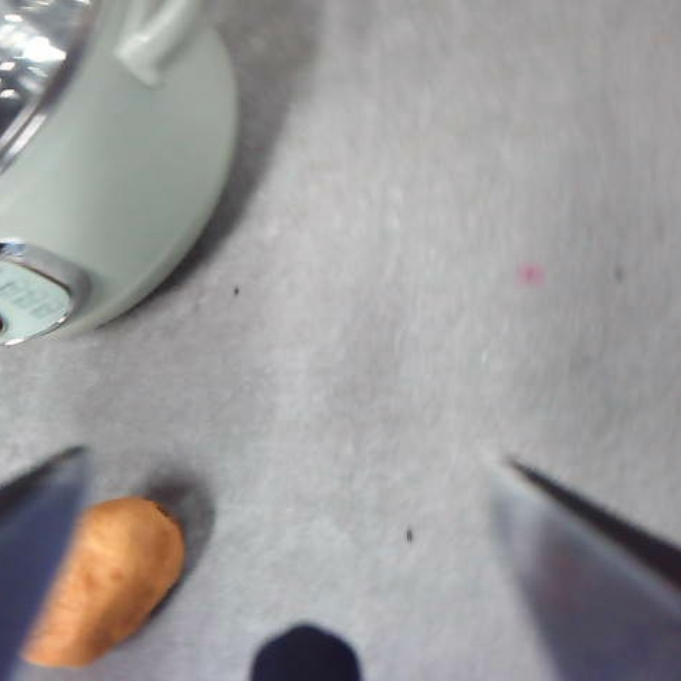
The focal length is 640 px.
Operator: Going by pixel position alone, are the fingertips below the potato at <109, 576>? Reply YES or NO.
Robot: NO.
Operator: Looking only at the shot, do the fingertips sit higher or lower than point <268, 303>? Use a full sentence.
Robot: In the shot, the fingertips appear lower than point <268, 303>.
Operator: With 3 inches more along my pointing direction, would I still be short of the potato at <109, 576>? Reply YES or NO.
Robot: YES
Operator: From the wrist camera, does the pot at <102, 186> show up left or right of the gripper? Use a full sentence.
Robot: Horizontally, the pot at <102, 186> is offset from the gripper to the left.
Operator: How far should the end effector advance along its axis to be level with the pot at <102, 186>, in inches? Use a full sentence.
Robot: The axial distance from the jaws to the pot at <102, 186> is 7.8 inches.
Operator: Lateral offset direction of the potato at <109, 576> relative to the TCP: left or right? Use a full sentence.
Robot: With respect to the fingers, the potato at <109, 576> is located on the left.
